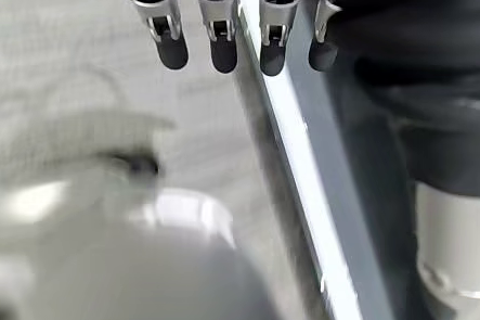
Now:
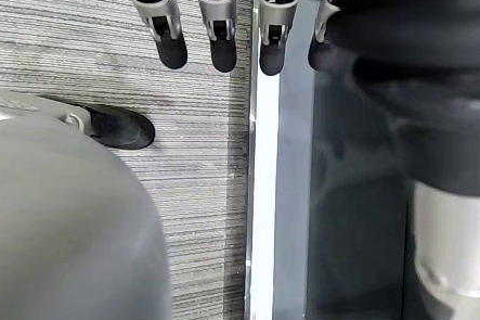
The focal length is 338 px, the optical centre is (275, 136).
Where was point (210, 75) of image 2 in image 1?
[258, 179]
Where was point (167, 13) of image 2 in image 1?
on the gripper
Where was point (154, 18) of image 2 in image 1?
on the gripper
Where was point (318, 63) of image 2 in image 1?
on the gripper
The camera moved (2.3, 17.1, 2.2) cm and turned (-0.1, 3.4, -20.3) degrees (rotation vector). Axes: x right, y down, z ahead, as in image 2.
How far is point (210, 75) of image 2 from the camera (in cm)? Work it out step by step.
In image 1: (258, 179)
Lens distortion: small
With the camera's turn undone = (258, 179) rotated by (0.1, -3.4, 20.3) degrees = (224, 167)
Parallax in y = 167 − 75 = 92 px
Pixels from centre = 167 − 136 = 31 px
Depth = (focal length × move down − pixels from centre × move ahead) / parallax = (338 × 17.1 − 31 × 2.2) / 92 = (5779.8 − 68.2) / 92 = 5711.6 / 92 = 62.1 cm
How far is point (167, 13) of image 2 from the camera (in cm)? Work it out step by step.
In image 1: it moves with the camera, so can't triangulate
Depth ≈ 13.8 cm
